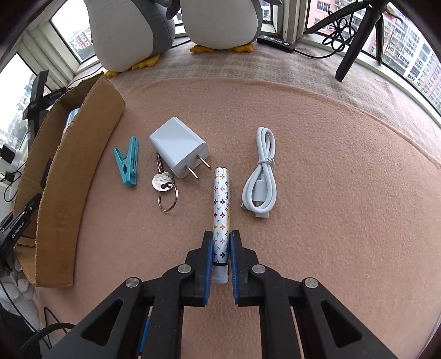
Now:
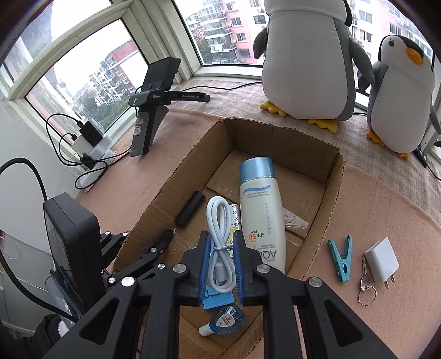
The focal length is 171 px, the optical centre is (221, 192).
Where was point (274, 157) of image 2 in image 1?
hidden
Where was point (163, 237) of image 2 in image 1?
[33, 199]
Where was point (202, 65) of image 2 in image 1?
[80, 63]
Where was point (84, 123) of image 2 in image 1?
[2, 147]
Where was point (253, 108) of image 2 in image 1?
hidden
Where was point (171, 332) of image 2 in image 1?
on the gripper
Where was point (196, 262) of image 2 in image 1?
on the gripper
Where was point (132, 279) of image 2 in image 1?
on the gripper
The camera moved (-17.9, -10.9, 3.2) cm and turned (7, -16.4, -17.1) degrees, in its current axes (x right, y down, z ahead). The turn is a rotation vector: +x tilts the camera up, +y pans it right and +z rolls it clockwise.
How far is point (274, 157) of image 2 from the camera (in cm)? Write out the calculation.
Match in image 1: hidden, so can't triangulate
Depth by eye ≈ 22.5 cm
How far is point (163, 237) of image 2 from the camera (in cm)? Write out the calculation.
Match in image 1: (33, 199)
Lens distortion: too large to triangulate
Depth by eye ≈ 20.3 cm
